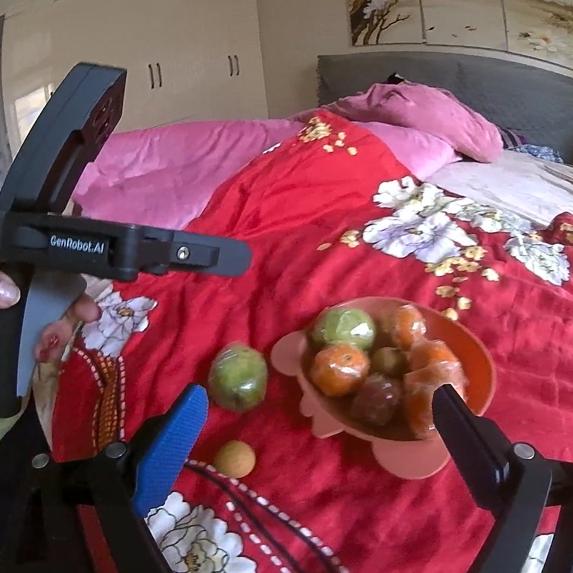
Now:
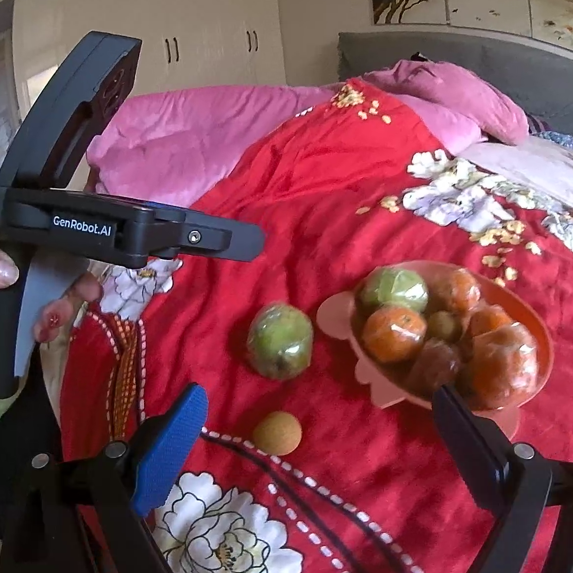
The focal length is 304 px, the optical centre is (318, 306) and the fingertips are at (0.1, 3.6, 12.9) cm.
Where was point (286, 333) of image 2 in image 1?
[241, 372]
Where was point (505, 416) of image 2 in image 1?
[432, 449]
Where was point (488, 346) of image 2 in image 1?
[414, 384]
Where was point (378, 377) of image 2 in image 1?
[320, 410]
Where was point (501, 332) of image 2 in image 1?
[429, 370]
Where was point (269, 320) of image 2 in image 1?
[226, 360]
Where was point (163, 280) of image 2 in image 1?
[139, 319]
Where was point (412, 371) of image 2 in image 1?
[353, 404]
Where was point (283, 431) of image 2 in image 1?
[239, 457]
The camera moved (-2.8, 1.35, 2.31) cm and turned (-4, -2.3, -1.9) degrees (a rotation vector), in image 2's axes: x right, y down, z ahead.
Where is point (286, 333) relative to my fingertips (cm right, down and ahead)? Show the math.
In image 1: (241, 372)
Lens distortion: too large to triangulate
Estimated depth ≈ 18.8 cm
Right of the camera = (x − centre x) × depth / focal length = (286 − 318) × 18.8 / 304 = -2.0 cm
Down from the camera = (y − centre y) × depth / focal length = (333 − 306) × 18.8 / 304 = 1.7 cm
Offset = (right, down, depth) − fingertips = (-2.0, 1.7, 18.8) − (0.1, 3.6, 12.9) = (-2.1, -1.9, 5.9) cm
Between the fingers? no
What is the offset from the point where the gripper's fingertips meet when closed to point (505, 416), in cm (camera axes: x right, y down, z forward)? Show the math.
In image 1: (432, 449)
Lens distortion: too large to triangulate
Estimated depth ≈ 13.1 cm
Right of the camera ≈ 9.9 cm
Down from the camera ≈ 5.8 cm
Offset = (right, down, depth) − fingertips = (9.9, 5.8, 13.1) − (0.1, 3.6, 12.9) = (9.8, 2.2, 0.2) cm
Between the fingers? no
